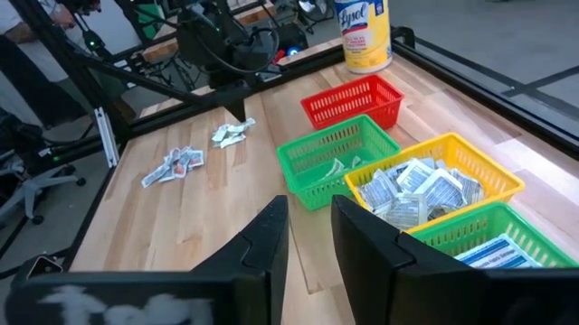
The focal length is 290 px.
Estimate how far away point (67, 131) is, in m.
3.517
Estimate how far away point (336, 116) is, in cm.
56.9
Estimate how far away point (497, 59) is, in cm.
215.4
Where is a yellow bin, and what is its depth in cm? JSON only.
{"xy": [449, 148], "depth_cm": 37.4}
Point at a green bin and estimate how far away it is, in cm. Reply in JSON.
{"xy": [355, 138], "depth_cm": 47.5}
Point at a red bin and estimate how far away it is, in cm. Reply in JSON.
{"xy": [366, 96], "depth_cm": 56.3}
